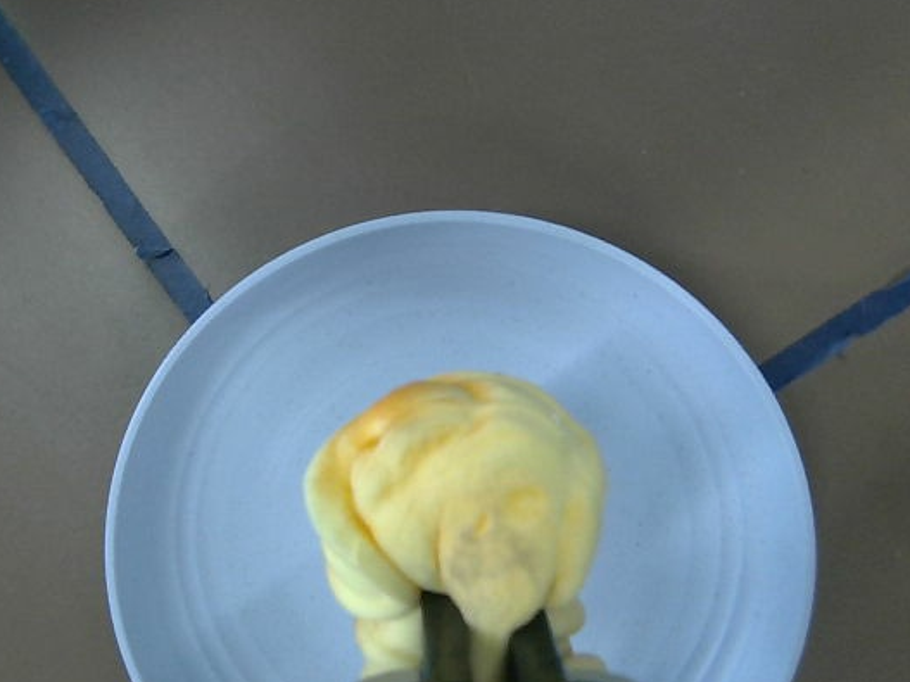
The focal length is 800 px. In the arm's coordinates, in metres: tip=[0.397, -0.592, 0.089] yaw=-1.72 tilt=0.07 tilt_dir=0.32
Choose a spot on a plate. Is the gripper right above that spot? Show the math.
Plate: pixel (246, 451)
Spot straight below the gripper: (469, 516)
Error right in the picture ≈ -0.068 m
Error up in the picture ≈ 0.023 m
Picture right, in the arm's axes = (cos(yaw), sin(yaw)) = (cos(-1.72), sin(-1.72)) = (-0.149, -0.989)
Picture up, in the arm's axes = (-sin(yaw), cos(yaw)) = (0.989, -0.149)
Move = error right × picture right + error up × picture up = -0.068 × (-0.149, -0.989) + 0.023 × (0.989, -0.149) = (0.033, 0.064) m
Target = tip + move = (0.397, -0.592) + (0.033, 0.064) = (0.430, -0.528) m
Distance to move = √(0.033² + 0.064²) = 0.072 m
Lined up (within 0.02 m)? 0.072 ≥ 0.02, so no
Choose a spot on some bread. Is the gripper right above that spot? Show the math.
Bread: pixel (455, 484)
Spot straight below the gripper: (469, 516)
Error right in the picture ≈ -0.005 m
Error up in the picture ≈ 0.031 m
Picture right, in the arm's axes = (cos(yaw), sin(yaw)) = (cos(-1.72), sin(-1.72)) = (-0.149, -0.989)
Picture up, in the arm's axes = (-sin(yaw), cos(yaw)) = (0.989, -0.149)
Move = error right × picture right + error up × picture up = -0.005 × (-0.149, -0.989) + 0.031 × (0.989, -0.149) = (0.031, 0.000) m
Target = tip + move = (0.397, -0.592) + (0.031, 0.000) = (0.428, -0.592) m
Distance to move = √(0.031² + 0.000²) = 0.031 m
Lined up (within 0.02 m)? 0.031 ≥ 0.02, so no
